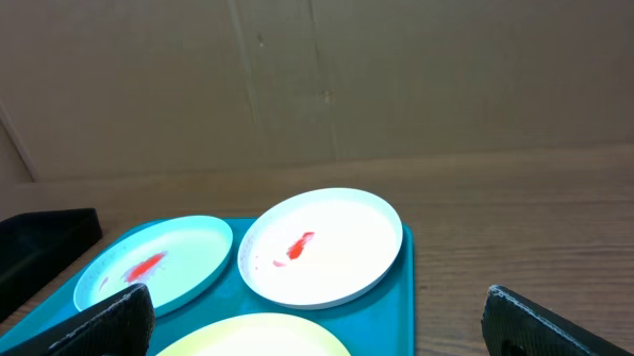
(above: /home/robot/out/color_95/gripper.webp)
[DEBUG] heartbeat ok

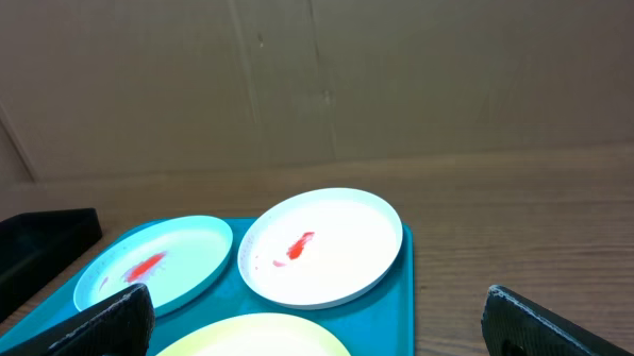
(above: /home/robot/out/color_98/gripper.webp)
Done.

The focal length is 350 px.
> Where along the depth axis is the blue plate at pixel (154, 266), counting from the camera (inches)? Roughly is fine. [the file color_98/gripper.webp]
around 17in
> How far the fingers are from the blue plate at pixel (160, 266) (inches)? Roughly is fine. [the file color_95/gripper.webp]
around 16in
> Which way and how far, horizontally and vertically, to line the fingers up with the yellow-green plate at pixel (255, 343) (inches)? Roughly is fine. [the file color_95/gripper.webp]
left 2in, down 7in
